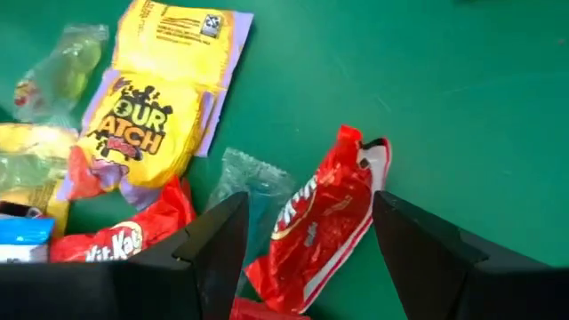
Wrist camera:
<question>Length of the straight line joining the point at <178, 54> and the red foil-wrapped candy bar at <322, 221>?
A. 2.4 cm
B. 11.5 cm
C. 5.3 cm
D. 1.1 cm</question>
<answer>B</answer>
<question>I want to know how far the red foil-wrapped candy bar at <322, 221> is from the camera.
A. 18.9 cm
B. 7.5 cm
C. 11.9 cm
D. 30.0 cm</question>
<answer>C</answer>
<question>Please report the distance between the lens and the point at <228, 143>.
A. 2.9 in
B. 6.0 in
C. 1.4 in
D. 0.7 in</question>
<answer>B</answer>
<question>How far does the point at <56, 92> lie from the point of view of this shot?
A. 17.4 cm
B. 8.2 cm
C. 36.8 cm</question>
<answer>A</answer>
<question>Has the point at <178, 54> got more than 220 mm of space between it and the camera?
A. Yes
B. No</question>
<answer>B</answer>
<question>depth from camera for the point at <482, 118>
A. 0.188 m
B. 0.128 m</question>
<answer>B</answer>
